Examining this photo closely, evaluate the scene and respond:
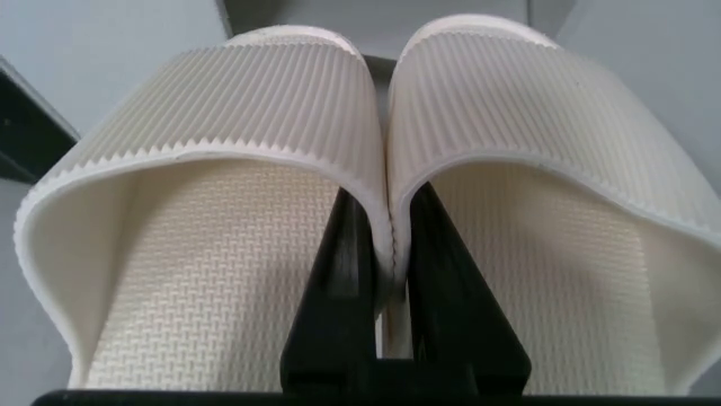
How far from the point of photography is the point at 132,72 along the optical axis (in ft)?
1.044

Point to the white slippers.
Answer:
[225, 169]

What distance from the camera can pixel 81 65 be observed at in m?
0.317

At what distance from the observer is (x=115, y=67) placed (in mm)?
315
